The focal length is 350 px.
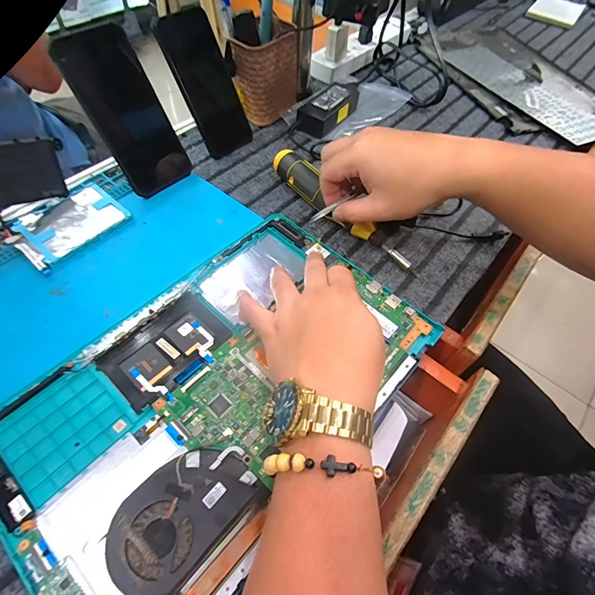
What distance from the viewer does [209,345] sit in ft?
1.075

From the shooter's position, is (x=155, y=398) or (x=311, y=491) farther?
(x=155, y=398)

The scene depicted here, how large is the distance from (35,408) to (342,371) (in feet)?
0.836

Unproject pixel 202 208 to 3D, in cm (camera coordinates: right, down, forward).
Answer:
(-11.6, -10.9, 43.2)

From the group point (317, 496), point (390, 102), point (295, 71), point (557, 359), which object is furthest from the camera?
point (557, 359)

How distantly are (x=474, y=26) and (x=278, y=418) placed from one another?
3.207 feet

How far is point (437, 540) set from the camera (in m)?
0.335

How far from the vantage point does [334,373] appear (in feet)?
0.787

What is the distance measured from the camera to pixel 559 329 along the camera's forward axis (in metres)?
1.191

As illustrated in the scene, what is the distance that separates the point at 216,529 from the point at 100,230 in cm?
32.5

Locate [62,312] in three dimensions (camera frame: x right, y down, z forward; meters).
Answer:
(-0.227, 0.014, 0.342)

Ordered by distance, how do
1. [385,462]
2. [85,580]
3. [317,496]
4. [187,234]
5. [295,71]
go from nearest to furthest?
[317,496]
[85,580]
[385,462]
[187,234]
[295,71]

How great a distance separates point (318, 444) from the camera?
21.2 centimetres

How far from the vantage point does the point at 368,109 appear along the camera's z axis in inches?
22.43

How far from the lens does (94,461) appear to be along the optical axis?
10.75 inches

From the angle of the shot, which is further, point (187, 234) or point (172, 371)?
point (187, 234)

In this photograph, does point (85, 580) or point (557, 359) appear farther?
point (557, 359)

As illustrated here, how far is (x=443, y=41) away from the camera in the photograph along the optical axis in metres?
0.754

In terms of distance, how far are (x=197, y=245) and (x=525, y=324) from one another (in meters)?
1.230

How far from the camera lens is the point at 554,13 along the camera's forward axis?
863 mm

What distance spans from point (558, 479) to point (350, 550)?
0.242 meters

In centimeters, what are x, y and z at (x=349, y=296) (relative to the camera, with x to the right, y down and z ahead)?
(4.2, -0.1, 28.4)

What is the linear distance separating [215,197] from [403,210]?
235mm
